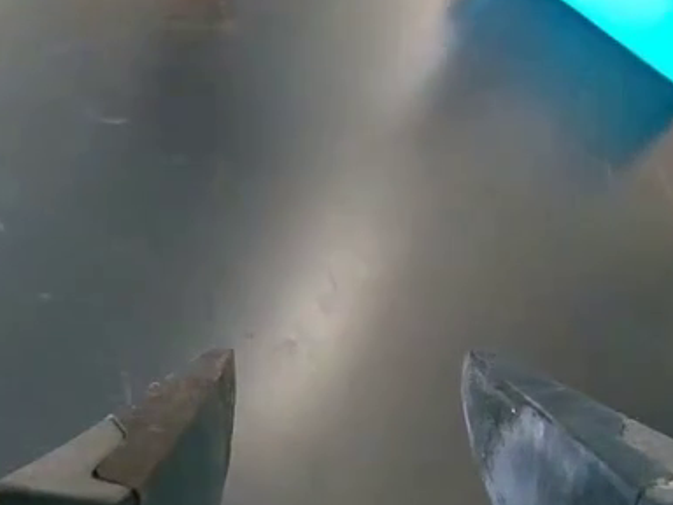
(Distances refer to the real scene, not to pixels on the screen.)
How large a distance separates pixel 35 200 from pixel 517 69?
273mm

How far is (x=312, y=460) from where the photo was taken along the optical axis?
228mm

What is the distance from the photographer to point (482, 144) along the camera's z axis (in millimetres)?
316

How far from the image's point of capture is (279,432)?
22.8 centimetres

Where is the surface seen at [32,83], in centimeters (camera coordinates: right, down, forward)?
(-14.0, -7.8, 25.5)

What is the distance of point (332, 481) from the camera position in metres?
0.23

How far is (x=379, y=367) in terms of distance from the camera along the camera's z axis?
0.25m

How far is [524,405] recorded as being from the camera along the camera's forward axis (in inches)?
3.27

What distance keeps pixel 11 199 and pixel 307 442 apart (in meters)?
0.16

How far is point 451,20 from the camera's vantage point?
1.132 feet

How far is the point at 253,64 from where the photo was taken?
0.962 feet

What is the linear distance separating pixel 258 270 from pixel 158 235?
0.05 metres

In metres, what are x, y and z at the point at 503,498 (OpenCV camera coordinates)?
(0.026, 0.039, 0.090)

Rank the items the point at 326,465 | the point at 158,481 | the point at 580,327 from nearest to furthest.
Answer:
the point at 158,481 < the point at 326,465 < the point at 580,327

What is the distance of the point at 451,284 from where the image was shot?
0.28m

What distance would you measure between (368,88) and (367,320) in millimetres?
128

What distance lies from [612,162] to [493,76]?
0.278 feet

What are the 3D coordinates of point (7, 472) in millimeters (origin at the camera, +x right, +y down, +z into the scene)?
(-120, 80, 195)

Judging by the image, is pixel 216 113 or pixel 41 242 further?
pixel 216 113

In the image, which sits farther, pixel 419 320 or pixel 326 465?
pixel 419 320

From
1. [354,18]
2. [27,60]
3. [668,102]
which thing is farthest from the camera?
[668,102]

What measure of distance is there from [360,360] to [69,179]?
0.492 feet
